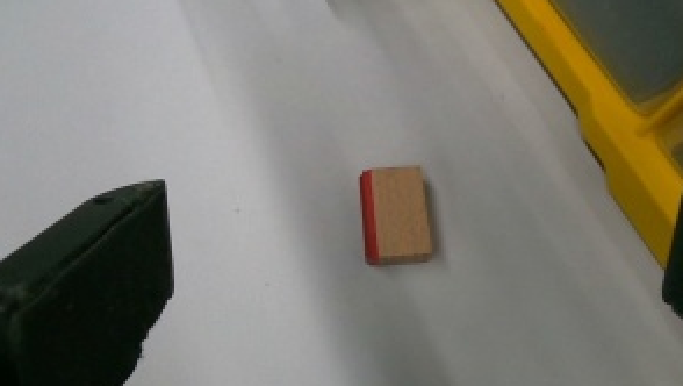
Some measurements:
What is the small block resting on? The small block is resting on a plain whitish surface.
what is distance of the yellow-framed organizer at (616, 129) to the camera 19.2cm.
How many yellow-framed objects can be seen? There is one yellow-framed object.
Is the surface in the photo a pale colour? Yes, it is.
how far away is the small wooden block at (398, 217) from the camera in this shot 19.3cm.
